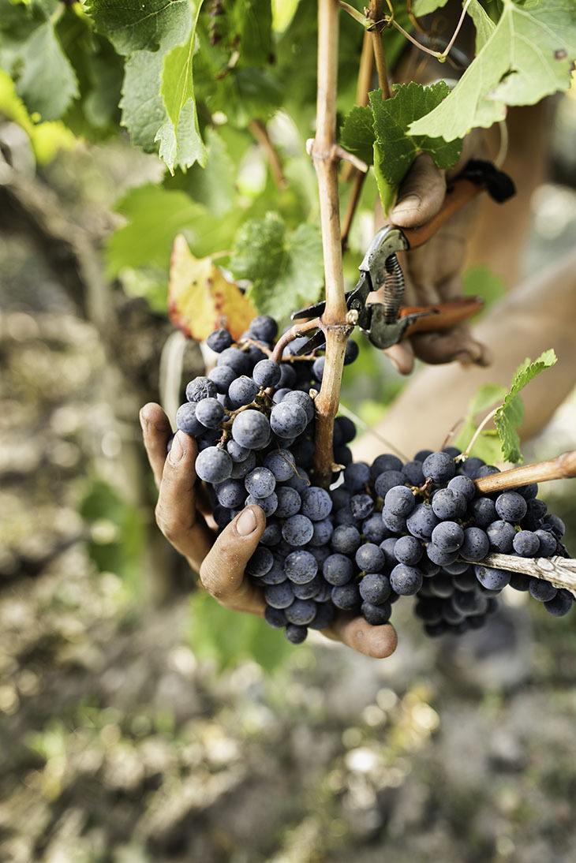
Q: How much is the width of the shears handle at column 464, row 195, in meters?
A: approx. 0.018 meters
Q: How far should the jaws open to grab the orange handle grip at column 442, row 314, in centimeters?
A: approx. 1.9 centimeters
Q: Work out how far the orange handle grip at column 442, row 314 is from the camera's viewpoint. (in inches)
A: approx. 23.7 inches
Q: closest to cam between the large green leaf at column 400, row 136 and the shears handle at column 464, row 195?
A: the large green leaf
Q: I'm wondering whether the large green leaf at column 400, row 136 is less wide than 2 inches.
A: no
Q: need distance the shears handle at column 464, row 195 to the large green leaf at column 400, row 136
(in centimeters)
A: approx. 9.4 centimeters
